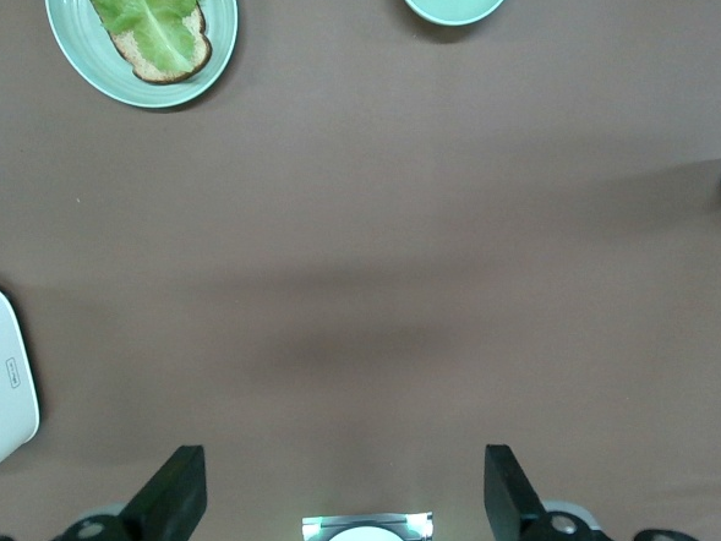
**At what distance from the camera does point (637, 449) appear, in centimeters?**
68.7

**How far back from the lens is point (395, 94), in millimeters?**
563

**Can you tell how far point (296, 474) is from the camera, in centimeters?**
68.3

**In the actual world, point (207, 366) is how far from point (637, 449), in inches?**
25.0

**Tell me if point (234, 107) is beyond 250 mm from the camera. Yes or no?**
Yes

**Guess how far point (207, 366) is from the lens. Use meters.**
0.640

